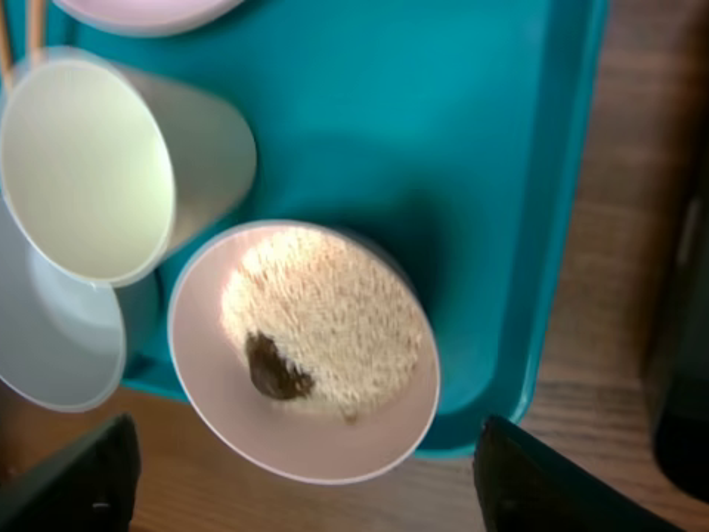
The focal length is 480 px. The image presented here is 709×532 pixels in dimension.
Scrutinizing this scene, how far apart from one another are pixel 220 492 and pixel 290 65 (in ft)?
0.832

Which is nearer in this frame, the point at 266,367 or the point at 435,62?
the point at 435,62

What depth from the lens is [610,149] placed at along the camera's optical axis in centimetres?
19.0

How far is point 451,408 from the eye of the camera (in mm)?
235

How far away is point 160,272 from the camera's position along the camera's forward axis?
10.12 inches

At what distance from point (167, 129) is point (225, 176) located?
45 mm

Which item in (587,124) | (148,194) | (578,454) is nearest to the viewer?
(148,194)

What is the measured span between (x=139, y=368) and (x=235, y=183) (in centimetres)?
14.8

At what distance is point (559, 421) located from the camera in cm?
22.5

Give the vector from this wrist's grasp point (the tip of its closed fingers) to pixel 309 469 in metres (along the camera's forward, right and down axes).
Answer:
(0.123, -0.011, 0.058)

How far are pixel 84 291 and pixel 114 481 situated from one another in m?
0.230

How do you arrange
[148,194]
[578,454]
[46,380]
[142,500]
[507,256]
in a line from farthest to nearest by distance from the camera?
[142,500] > [46,380] > [578,454] > [507,256] > [148,194]

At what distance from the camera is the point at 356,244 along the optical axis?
195mm

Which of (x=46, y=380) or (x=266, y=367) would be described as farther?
(x=46, y=380)

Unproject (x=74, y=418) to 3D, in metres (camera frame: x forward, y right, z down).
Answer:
(0.315, -0.195, 0.107)

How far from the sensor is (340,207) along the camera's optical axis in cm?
22.0

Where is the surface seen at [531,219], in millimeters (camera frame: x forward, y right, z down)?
(201, 70, -19)

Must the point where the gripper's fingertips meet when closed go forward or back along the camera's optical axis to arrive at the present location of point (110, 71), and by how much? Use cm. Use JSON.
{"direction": "forward", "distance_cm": 4.3}

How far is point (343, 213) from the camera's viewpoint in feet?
0.724

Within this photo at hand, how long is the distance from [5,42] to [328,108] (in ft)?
0.611

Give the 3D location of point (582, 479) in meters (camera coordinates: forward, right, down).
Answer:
(0.070, 0.032, 0.030)

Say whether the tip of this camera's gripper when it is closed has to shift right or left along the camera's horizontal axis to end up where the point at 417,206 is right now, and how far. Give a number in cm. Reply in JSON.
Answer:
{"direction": "right", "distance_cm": 3.7}

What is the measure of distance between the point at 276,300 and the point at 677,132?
17.2cm

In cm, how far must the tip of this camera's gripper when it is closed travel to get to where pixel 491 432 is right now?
3.5

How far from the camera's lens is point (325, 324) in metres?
0.230

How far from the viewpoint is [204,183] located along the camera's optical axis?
0.168m

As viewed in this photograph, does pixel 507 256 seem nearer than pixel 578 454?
Yes
